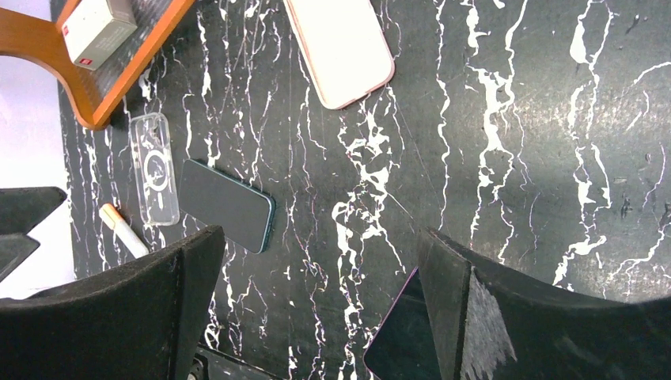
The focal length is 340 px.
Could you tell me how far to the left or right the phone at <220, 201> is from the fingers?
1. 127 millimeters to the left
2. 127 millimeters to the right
1.
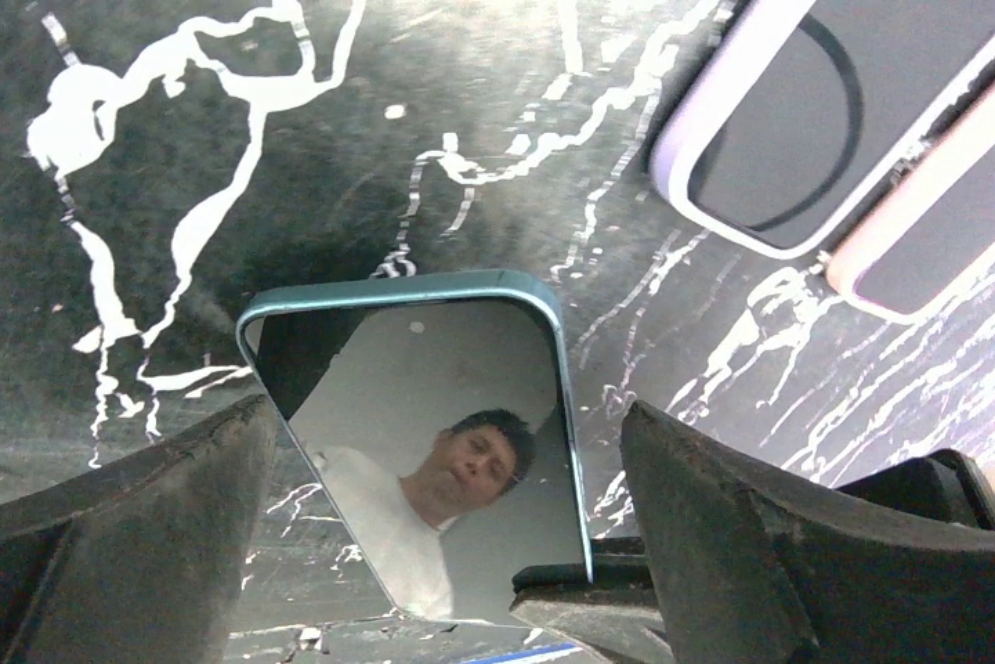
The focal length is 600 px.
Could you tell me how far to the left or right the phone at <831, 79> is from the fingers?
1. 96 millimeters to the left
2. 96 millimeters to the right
2.
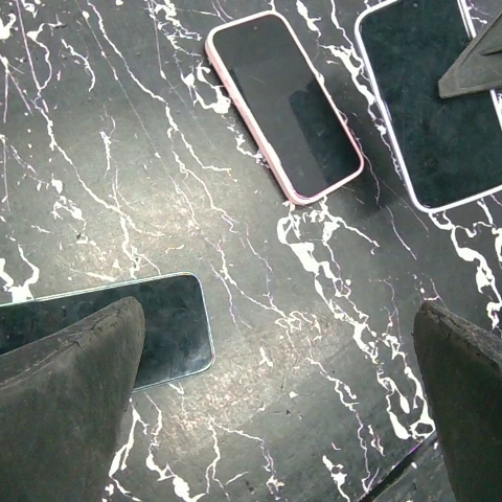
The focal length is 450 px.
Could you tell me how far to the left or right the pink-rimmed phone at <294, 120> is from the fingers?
10 millimeters to the right.
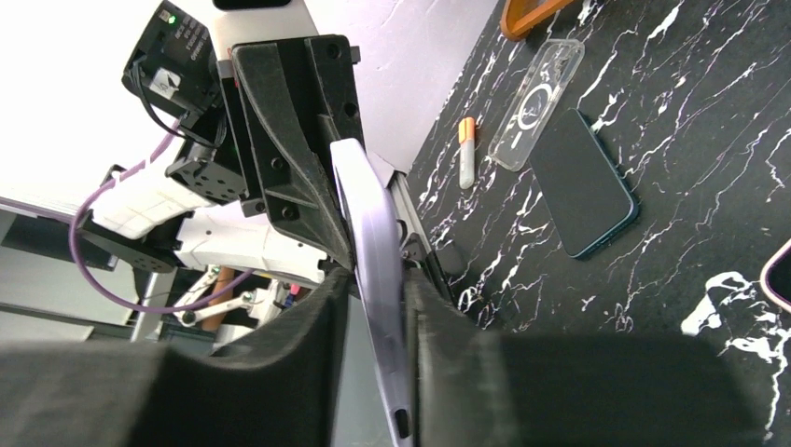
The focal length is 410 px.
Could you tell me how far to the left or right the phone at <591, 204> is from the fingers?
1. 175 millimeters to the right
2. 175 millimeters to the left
1.
